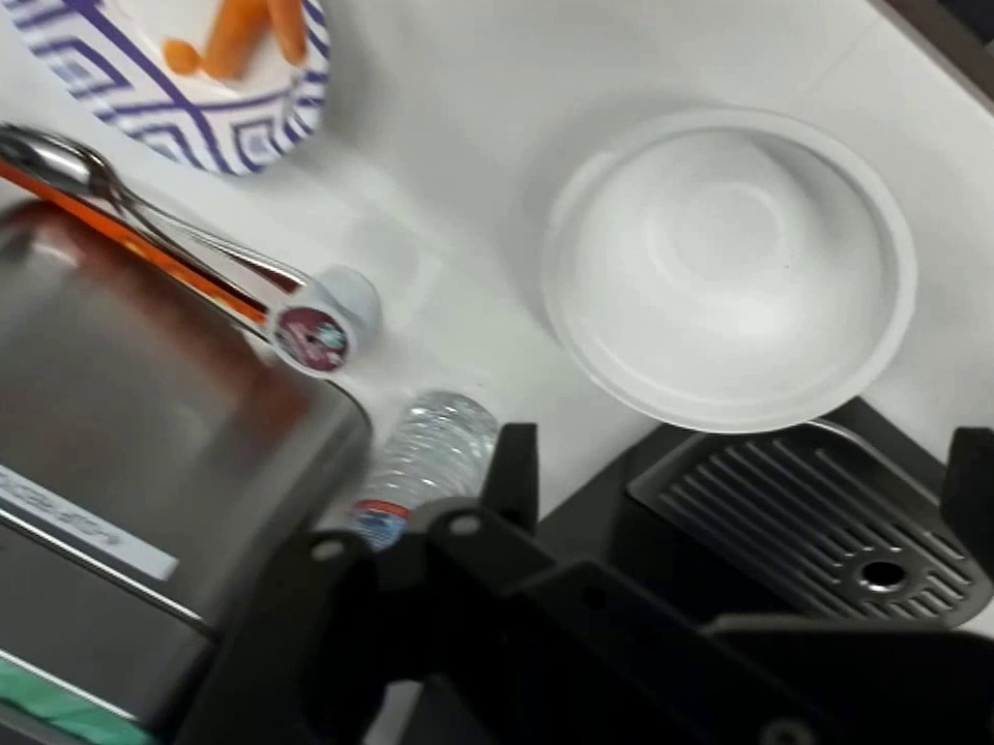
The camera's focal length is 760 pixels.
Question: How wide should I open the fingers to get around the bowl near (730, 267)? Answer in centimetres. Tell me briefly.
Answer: The real width of the bowl near (730, 267) is roughly 15.1 cm.

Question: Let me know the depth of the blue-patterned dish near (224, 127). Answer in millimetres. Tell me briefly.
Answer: From where the picture was taken, the blue-patterned dish near (224, 127) is about 350 mm away.

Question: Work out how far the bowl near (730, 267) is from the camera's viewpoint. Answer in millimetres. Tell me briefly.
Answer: Looking through the camera, the bowl near (730, 267) is about 367 mm away.

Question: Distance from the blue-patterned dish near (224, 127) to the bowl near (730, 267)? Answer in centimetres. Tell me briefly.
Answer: The distance of the bowl near (730, 267) from the blue-patterned dish near (224, 127) is about 24.5 cm.

